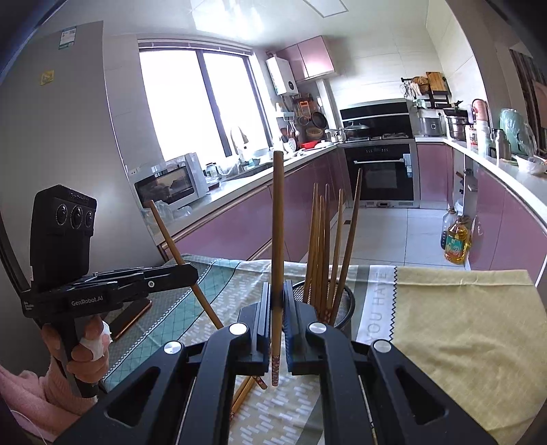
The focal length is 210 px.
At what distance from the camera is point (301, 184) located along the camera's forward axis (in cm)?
155.6

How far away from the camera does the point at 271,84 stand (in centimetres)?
202.1

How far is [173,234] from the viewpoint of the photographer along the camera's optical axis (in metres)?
0.756

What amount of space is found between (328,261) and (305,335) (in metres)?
0.175

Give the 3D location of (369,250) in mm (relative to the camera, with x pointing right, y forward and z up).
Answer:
(776, 1598, -112)

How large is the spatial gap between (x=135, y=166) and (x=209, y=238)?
0.760m

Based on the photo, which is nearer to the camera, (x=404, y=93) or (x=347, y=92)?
(x=404, y=93)

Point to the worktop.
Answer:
(462, 325)

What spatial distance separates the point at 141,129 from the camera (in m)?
1.035

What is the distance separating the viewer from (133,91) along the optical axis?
90.9 cm

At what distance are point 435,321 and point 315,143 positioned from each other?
7.844ft

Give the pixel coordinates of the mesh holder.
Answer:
(345, 308)

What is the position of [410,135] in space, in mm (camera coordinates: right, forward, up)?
(1542, 1818, 1159)

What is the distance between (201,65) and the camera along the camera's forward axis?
4.566 ft

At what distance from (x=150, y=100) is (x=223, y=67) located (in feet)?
3.305

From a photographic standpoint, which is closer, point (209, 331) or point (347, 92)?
point (209, 331)

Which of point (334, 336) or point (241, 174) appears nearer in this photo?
point (334, 336)

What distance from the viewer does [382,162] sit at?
6.345 feet

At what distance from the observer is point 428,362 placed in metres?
0.173
